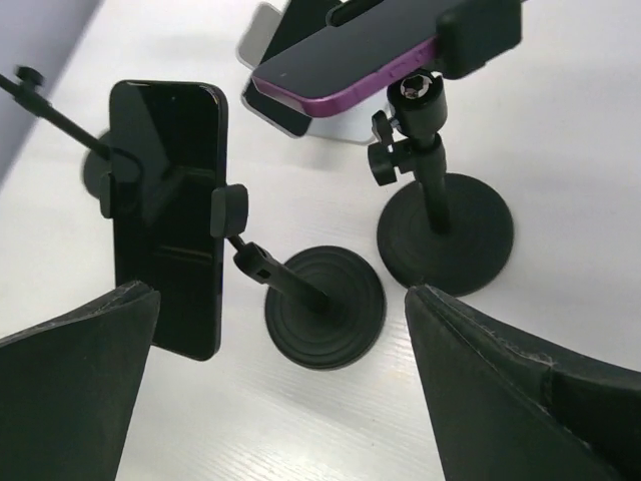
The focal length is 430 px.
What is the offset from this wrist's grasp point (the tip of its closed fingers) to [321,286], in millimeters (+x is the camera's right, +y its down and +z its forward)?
(14, 24, 245)

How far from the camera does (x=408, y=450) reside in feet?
1.107

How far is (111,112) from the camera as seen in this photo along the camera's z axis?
0.217 meters

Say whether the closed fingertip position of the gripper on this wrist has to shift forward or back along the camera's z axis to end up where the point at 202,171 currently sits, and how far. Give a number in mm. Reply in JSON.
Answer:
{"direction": "forward", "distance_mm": 60}

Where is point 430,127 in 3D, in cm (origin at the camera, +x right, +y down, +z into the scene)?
(5.5, -5.7, 22.3)

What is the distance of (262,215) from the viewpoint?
1.491 feet

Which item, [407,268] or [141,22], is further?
[141,22]

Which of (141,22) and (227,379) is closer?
(227,379)

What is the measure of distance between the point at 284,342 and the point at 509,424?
0.313 metres

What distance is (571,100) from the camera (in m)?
0.394

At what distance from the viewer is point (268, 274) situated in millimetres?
282

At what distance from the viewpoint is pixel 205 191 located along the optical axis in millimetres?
211

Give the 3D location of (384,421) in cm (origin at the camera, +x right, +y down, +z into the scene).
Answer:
(5.0, 14.4, 35.0)

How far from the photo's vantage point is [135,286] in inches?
5.17

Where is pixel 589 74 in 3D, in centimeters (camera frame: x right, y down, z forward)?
(23.7, -14.7, 39.7)

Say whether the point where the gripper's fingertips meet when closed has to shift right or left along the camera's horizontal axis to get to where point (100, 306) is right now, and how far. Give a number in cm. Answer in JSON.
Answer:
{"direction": "left", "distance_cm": 4.5}

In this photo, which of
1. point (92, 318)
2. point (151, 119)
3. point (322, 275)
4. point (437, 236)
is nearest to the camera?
point (92, 318)

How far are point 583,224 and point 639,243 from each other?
3.8 centimetres

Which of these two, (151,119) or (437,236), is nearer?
(151,119)

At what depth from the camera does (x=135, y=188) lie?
22.5 cm

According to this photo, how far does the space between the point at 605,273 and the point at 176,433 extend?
0.389m

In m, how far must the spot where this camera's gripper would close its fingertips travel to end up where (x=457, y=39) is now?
0.108

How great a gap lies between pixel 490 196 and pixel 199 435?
13.16 inches

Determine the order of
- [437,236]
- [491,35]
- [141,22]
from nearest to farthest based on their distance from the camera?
1. [491,35]
2. [437,236]
3. [141,22]

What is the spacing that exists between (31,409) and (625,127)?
44.1cm

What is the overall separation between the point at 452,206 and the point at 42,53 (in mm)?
733

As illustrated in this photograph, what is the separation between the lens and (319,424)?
0.364 metres
